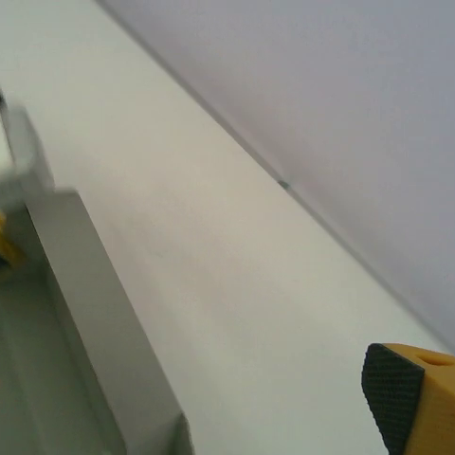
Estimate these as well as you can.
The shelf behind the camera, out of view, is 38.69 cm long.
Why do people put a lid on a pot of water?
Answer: A lid traps heat, so the water boils sooner.
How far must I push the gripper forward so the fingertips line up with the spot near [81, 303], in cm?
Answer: 8.6 cm
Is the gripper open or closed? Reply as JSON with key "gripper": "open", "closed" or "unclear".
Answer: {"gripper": "unclear"}
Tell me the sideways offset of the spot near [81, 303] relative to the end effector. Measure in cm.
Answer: left: 5.4 cm
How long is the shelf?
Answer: The shelf is 38.69 cm long.
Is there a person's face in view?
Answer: No, there isn't.
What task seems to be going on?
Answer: The gripper seems to be moving things into or out of a bin on a table, though the exact task isn't clear.
